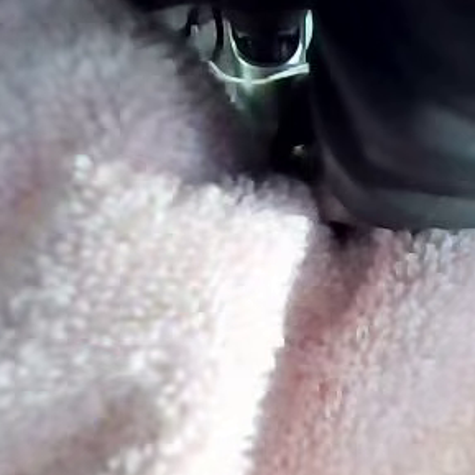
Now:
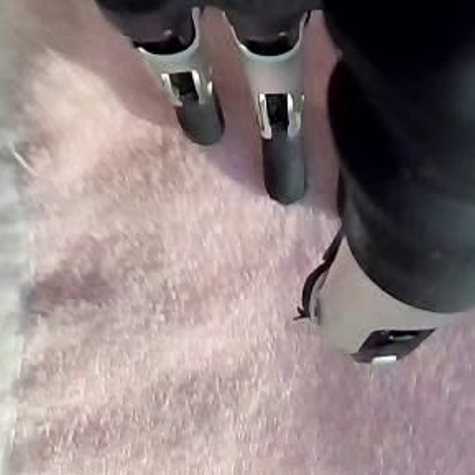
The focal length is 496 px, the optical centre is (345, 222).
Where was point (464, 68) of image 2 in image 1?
on the gripper
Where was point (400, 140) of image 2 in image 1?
on the gripper
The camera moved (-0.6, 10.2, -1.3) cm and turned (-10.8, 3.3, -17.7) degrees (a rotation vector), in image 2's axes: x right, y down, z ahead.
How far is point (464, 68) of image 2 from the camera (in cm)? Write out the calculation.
Same point in image 1: it moves with the camera, so can't triangulate
Depth by eye ≈ 5.8 cm
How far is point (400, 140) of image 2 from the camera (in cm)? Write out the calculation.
Same point in image 1: it moves with the camera, so can't triangulate
Depth by eye ≈ 7.1 cm
